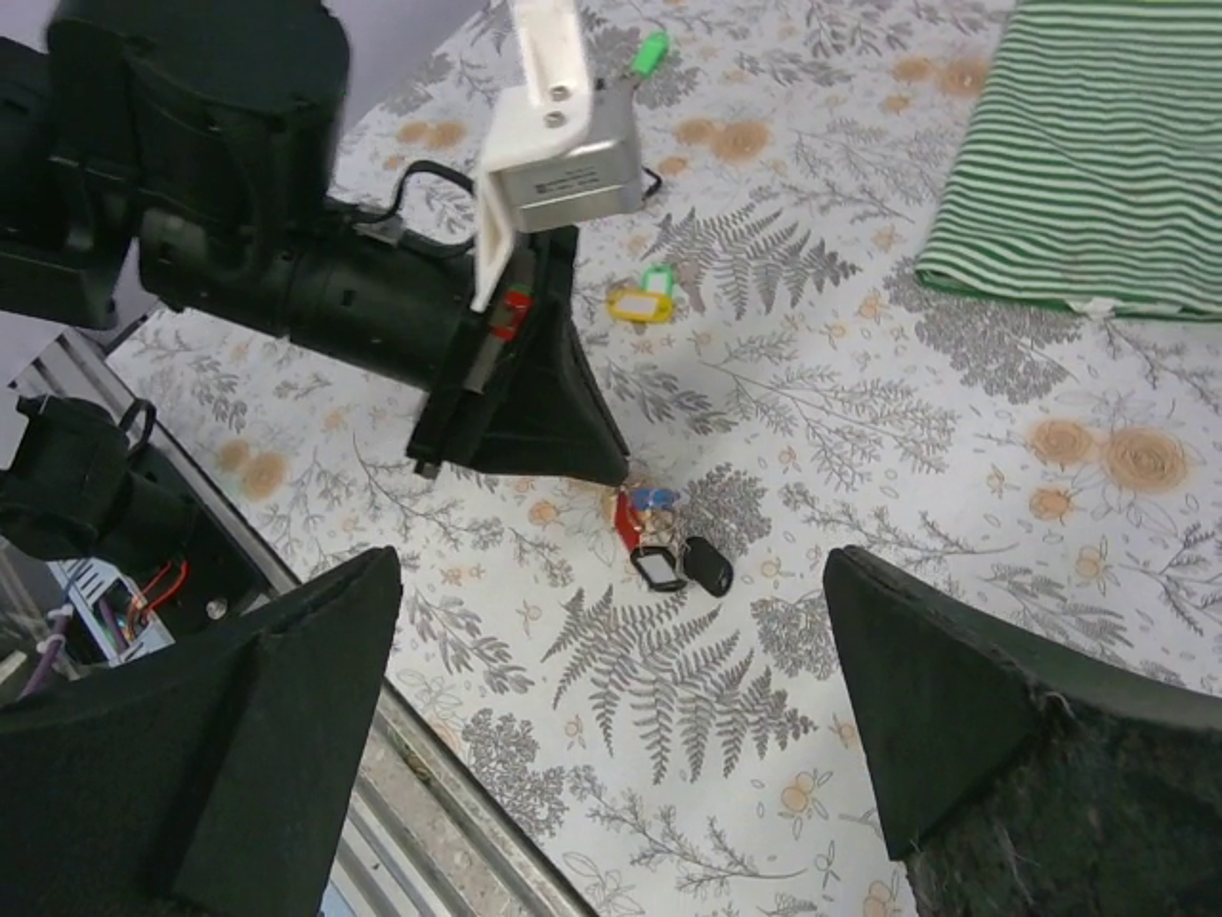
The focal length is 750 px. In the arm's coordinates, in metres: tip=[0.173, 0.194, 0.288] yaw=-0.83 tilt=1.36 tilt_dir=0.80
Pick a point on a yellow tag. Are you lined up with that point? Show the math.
Yellow tag: pixel (631, 304)
Where the gripper would land, going straight down: (767, 741)
Offset right in the image ≈ -0.068 m
Offset up in the image ≈ 0.296 m
Image right, in the arm's axes = (cos(yaw), sin(yaw)) = (cos(-0.83), sin(-0.83)) = (0.675, -0.738)
Image up, in the arm's axes = (-sin(yaw), cos(yaw)) = (0.738, 0.675)
Move = offset right · image right + offset up · image up = -0.068 · (0.675, -0.738) + 0.296 · (0.738, 0.675) = (0.173, 0.250) m
Target = tip + move = (0.173, 0.194) + (0.173, 0.250) = (0.346, 0.444) m
Distance to move = √(0.173² + 0.250²) = 0.304 m
Lined up (within 0.02 m)? 0.304 ≥ 0.02, so no
